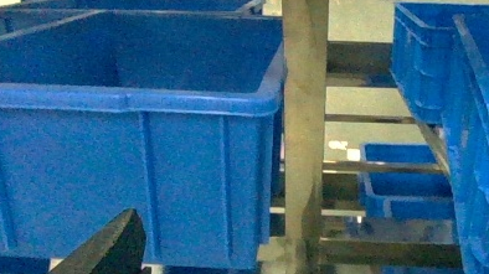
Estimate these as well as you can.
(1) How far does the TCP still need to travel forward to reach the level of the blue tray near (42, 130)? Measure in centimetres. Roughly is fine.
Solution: About 28 cm.
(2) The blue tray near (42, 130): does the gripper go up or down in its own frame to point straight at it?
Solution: It's down in the gripper's frame.
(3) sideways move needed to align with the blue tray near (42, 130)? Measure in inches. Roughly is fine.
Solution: I'd say 9 in left.
